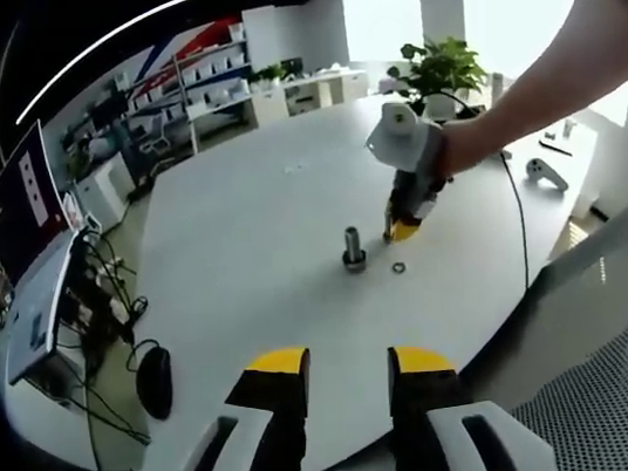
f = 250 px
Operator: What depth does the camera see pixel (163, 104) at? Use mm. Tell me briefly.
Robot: The range from the camera to pixel (163, 104) is 3893 millimetres.
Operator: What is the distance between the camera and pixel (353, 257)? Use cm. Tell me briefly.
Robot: The depth of pixel (353, 257) is 34.2 centimetres.
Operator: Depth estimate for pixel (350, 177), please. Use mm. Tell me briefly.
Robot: Pixel (350, 177) is at a depth of 560 millimetres.
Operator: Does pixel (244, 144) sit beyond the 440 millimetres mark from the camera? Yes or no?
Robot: Yes.
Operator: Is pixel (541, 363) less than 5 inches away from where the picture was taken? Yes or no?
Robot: No.
